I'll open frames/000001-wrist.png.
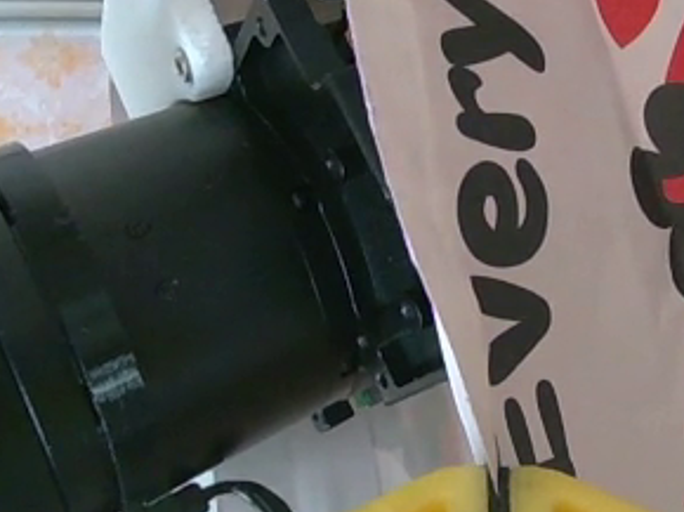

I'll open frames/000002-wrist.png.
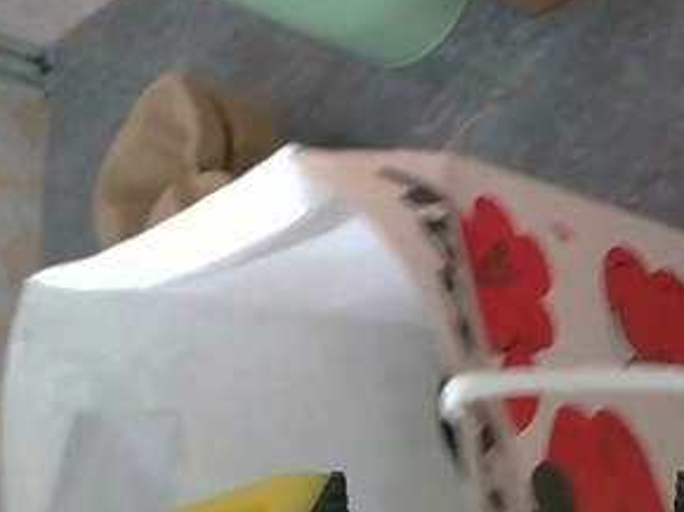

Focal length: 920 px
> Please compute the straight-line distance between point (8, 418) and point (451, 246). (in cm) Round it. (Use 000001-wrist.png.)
6
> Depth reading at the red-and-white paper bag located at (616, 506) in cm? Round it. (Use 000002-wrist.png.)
21
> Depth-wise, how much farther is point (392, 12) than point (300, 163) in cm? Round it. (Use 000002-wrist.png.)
31
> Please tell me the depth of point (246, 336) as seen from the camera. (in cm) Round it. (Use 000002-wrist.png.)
30
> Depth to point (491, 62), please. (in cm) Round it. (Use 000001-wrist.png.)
11
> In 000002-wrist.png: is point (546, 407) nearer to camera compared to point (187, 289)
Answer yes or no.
yes
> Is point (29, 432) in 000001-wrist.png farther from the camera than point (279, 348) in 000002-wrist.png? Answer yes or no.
no
